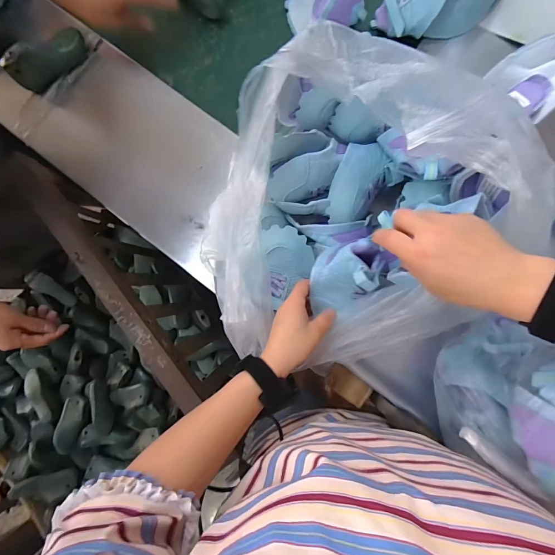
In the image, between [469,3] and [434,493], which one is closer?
[434,493]

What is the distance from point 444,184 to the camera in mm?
394

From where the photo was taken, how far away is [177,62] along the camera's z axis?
0.59 m

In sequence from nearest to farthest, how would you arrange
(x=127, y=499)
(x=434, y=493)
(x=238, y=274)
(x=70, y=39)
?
(x=434, y=493), (x=127, y=499), (x=238, y=274), (x=70, y=39)

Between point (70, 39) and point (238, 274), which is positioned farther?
point (70, 39)

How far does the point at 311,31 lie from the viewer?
343 millimetres

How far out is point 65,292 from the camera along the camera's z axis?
2.845 ft

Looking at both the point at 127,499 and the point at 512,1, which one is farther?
the point at 512,1

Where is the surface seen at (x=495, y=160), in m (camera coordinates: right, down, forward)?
(0.187, -0.100, 0.268)

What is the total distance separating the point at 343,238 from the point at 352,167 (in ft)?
0.32

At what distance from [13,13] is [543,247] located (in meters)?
0.95

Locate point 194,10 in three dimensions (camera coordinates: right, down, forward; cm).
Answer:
(-15.6, -50.2, 59.4)

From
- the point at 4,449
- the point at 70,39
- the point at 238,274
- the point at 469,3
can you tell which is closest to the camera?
the point at 238,274

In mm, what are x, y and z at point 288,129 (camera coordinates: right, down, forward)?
(16, -225, 477)

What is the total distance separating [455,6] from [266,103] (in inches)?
15.70

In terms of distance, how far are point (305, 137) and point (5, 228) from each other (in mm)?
790

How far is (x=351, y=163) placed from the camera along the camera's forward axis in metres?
0.41

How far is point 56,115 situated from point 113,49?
6.38 inches

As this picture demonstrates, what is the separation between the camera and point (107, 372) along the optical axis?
899mm

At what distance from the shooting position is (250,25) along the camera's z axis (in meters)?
0.59

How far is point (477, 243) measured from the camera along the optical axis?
0.854ft

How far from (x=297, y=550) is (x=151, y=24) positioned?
71.1 cm

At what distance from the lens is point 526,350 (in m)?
0.33
